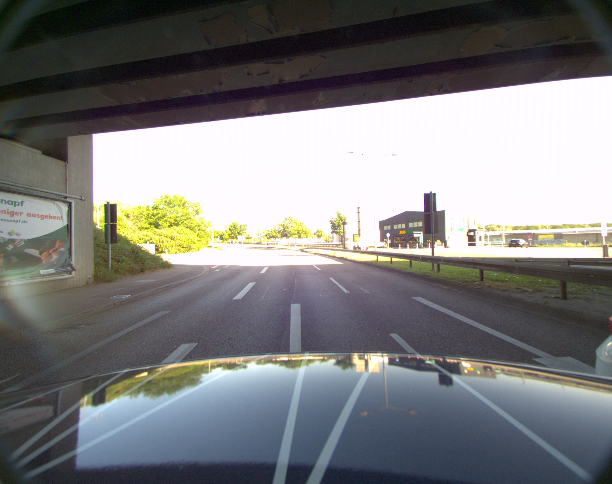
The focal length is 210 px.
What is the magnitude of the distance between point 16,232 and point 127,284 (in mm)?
3603

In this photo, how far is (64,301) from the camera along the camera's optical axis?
6.44 m

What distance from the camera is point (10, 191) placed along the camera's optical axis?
5632 millimetres

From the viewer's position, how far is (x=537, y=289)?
6093 millimetres

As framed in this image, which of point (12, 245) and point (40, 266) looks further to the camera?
point (40, 266)

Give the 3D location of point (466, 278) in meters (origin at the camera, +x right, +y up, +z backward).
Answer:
(5.91, -1.28, -7.96)

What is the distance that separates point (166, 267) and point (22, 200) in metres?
8.85

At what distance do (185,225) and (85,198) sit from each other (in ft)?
157

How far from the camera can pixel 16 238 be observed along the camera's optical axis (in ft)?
20.3

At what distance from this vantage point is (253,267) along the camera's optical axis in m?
16.4

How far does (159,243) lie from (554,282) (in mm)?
49323

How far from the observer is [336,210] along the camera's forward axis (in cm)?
5572

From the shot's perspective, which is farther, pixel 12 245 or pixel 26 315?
pixel 12 245

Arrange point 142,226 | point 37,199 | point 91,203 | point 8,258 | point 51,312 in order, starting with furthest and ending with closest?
point 142,226 > point 91,203 > point 37,199 > point 8,258 > point 51,312

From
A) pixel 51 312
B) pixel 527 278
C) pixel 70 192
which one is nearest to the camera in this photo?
pixel 527 278

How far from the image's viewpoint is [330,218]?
55.3 metres

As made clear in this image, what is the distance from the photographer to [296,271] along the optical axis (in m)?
13.2

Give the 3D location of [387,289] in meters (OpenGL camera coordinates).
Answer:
(2.75, -1.54, -7.33)

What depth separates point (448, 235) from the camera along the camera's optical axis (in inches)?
1618

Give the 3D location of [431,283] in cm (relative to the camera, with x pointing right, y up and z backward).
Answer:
(441, -139, -762)

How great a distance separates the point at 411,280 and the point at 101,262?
14242mm

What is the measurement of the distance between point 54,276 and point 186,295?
396 cm

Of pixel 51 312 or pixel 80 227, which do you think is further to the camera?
pixel 80 227
